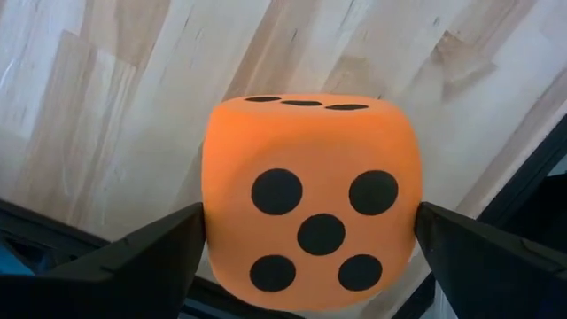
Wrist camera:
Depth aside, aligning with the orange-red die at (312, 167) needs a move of 0 centimeters left and 2 centimeters up.
